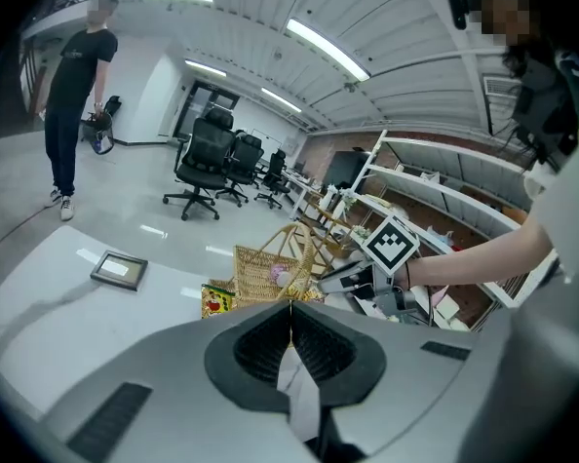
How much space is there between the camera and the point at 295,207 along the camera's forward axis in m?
2.985

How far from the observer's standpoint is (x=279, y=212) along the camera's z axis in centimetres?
307.2

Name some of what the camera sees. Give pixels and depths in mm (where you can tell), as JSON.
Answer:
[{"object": "colourful flat packet", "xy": [217, 299], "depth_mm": 357}, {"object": "standing person", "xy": [78, 101]}]

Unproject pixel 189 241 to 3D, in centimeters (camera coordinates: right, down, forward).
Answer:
(-85.5, 8.7, 112.1)

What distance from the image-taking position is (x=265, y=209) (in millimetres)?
2830

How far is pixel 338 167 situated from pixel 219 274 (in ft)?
8.445

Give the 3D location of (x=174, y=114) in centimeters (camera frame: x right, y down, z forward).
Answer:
(-393.4, -400.5, 344.9)

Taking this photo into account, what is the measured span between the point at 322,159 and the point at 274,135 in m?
2.095

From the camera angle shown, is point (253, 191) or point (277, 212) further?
point (253, 191)

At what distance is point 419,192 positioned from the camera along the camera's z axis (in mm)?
1291

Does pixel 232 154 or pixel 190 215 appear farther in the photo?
pixel 232 154

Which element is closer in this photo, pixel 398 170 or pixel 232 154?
pixel 398 170

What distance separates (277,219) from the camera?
2615 millimetres

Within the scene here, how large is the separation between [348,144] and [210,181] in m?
3.225

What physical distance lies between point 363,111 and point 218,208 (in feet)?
11.583

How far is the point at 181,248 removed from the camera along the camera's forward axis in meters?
1.015

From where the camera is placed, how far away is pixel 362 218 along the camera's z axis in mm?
2237

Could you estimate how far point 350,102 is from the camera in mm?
2437
